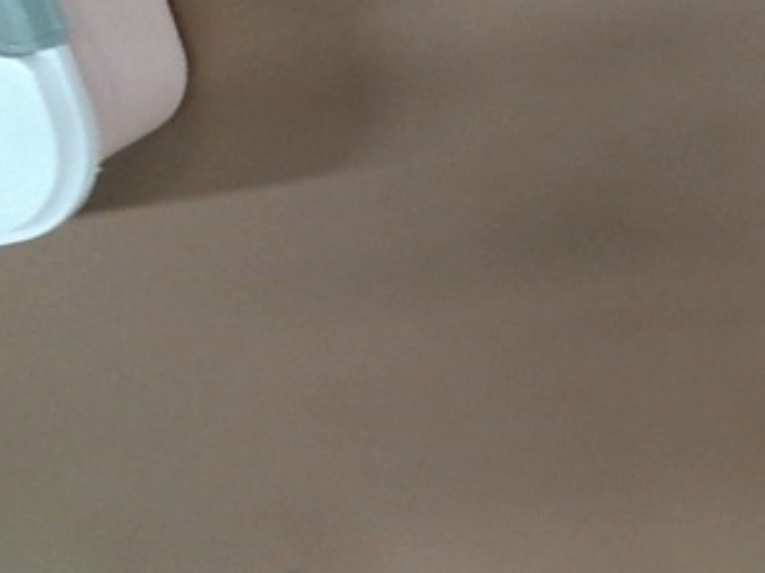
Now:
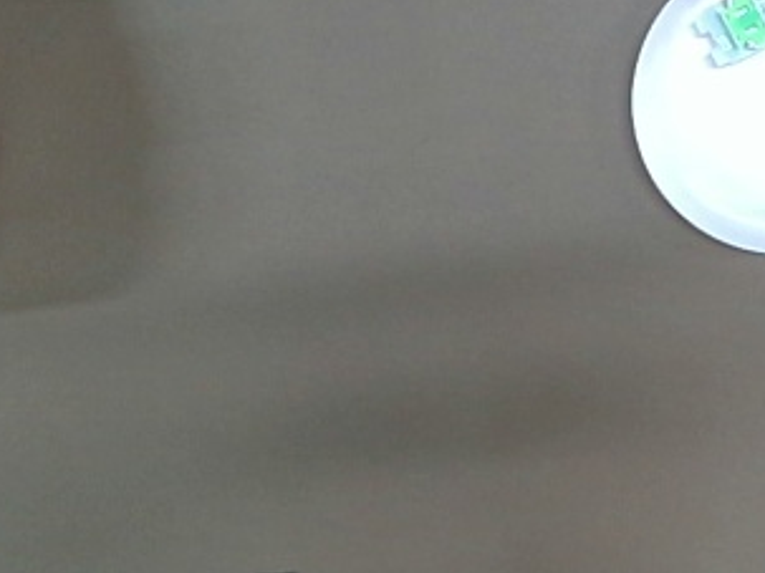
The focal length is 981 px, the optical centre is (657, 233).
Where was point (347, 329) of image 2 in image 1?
[582, 193]
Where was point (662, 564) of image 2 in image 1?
out of view
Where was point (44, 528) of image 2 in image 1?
[295, 395]
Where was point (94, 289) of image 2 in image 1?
[318, 161]
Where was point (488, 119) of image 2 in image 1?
out of view
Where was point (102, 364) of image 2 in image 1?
[333, 238]
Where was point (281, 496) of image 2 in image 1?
[523, 361]
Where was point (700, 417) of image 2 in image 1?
out of view
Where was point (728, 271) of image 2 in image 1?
out of view
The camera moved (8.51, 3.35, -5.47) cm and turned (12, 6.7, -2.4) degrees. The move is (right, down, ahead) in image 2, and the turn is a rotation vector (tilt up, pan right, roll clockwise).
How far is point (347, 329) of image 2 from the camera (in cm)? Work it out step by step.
Same point in image 1: (582, 193)
Lens distortion: small
Corrected for the turn = (582, 193) rotated by (-12, -6.7, 2.4) degrees = (460, 396)
Shift in x = 460 - 347 = 113 px
Pixels from centre = 460 - 657 = -197 px
Depth = (focal length × move right - pixels from centre × move ahead) / shift = (981 × 8.51 - (-197) × (-5.47)) / 113 = (8348.31 - 1077.59) / 113 = 7270.72 / 113 = 64.3 cm
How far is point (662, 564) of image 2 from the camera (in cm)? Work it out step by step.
Same point in image 1: out of view, so can't triangulate
Depth ≈ 65.3 cm
